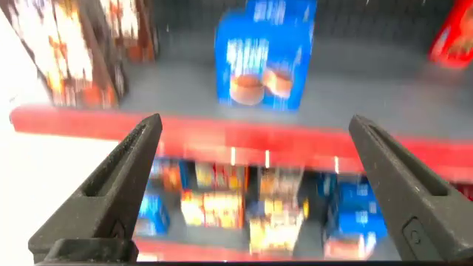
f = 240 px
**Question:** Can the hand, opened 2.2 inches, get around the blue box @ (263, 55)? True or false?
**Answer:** false

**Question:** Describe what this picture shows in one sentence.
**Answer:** A blurry view past two dark gripper fingers of grey shelves with red front edges, holding colourful packaged goods, including blue boxes.

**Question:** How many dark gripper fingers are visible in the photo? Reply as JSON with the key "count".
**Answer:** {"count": 2}

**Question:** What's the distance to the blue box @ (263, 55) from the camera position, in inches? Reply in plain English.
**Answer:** That's 10.7 inches.

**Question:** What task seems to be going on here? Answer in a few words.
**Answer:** Picking or stocking shelf products

